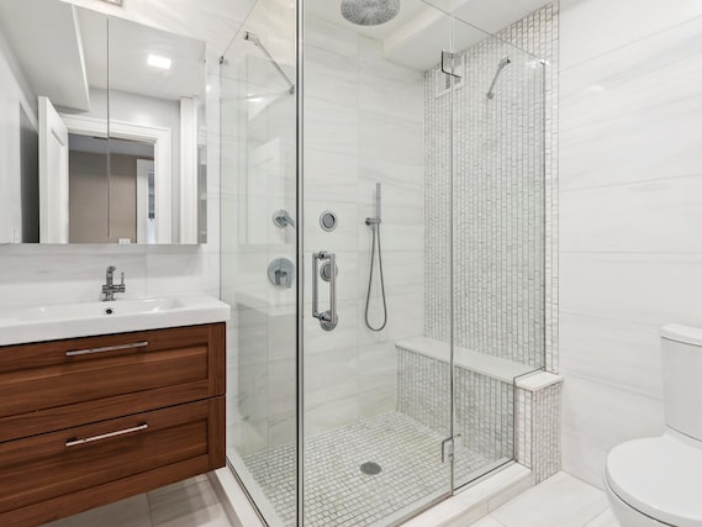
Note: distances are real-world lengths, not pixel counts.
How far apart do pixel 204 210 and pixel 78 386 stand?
0.96 meters

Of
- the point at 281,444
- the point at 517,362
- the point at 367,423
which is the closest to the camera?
the point at 281,444

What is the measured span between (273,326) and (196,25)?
154 centimetres

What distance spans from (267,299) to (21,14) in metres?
1.46

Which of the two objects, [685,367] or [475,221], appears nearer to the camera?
[685,367]

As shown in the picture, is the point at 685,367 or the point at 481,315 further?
the point at 481,315

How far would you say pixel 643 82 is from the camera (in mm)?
1722

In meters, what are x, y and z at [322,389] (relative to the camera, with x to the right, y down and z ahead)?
(-0.12, 0.52, 1.60)

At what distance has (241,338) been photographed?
1825mm

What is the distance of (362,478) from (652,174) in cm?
179

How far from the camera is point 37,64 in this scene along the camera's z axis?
1487mm

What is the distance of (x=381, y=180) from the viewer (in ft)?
5.36

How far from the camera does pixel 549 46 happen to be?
6.72 feet

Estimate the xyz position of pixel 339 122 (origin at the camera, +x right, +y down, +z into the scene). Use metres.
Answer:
(-0.05, -0.58, 1.58)

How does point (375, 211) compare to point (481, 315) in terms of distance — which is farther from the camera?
point (481, 315)

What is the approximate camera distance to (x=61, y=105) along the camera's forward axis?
1.53 metres

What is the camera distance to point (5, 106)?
4.62 feet

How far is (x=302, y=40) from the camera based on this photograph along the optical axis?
1.31 meters

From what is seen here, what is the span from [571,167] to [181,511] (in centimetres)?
242

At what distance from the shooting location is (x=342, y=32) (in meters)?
1.55

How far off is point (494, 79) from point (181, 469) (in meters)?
2.20

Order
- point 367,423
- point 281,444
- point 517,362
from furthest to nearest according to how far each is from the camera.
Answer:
point 517,362 > point 367,423 > point 281,444

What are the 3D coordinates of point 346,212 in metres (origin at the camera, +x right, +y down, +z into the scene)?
(-0.02, -0.21, 1.58)
